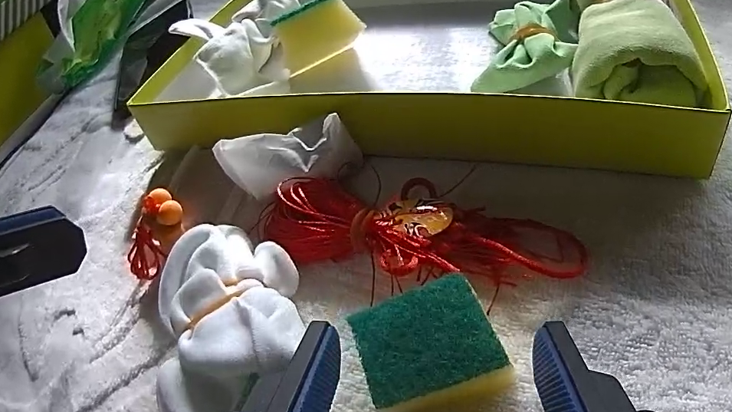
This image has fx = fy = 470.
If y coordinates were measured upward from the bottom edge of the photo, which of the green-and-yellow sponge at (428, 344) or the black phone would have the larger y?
The black phone.

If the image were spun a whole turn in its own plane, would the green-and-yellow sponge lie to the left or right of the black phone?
Right.

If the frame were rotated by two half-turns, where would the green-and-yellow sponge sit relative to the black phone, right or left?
Right.

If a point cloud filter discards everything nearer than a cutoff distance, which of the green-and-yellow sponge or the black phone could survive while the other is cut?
The black phone.

